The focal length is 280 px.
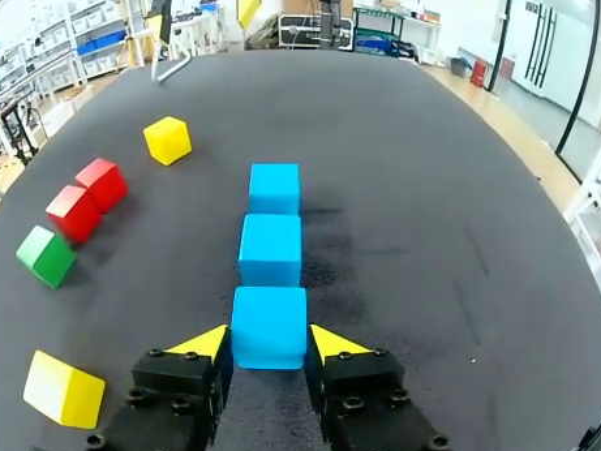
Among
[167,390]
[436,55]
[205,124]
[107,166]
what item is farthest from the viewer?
[436,55]

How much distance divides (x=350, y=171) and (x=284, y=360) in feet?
0.539

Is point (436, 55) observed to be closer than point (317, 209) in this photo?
No

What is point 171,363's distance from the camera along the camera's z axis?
0.227 feet

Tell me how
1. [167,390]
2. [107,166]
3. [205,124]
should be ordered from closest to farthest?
[167,390]
[107,166]
[205,124]

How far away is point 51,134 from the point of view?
1762 mm

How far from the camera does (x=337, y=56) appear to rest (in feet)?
1.578

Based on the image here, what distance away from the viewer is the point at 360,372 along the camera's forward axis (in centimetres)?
7.1

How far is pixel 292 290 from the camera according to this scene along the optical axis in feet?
0.374

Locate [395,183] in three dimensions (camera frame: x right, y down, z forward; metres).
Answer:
(0.079, -0.035, 0.216)

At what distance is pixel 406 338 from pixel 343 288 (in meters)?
0.046

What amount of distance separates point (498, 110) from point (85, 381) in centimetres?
398.7

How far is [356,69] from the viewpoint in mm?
427

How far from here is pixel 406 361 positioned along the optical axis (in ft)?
0.404

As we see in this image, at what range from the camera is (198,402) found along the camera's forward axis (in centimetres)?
6.0

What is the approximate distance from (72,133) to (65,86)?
494.5 cm

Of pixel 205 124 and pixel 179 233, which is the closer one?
pixel 179 233

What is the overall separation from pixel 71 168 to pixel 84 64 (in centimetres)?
483.6

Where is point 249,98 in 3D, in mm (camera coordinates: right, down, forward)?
(-62, -161, 317)

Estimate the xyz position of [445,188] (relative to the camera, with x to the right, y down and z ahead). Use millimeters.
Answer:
(127, -33, 217)

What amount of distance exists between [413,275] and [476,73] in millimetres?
4681

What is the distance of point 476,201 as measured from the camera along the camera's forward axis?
0.209 m
